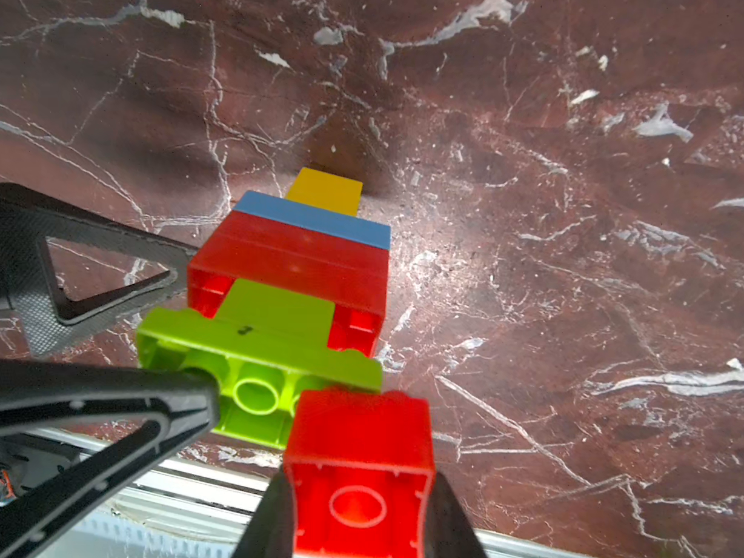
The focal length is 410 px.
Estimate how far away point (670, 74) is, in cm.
17.8
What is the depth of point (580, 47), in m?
0.18
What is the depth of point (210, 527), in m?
0.37
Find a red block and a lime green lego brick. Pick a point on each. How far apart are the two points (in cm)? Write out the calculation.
Red block: pixel (359, 452), depth ≈ 8.7 cm
Lime green lego brick: pixel (262, 366), depth ≈ 10.7 cm
Gap in the image plane ≈ 2.8 cm
Depth gap = 10.7 − 8.7 = 2.0 cm
Straight-line distance = √(gap in the image plane² + depth gap²) = √(2.8² + 2.0²) = 3.4 cm
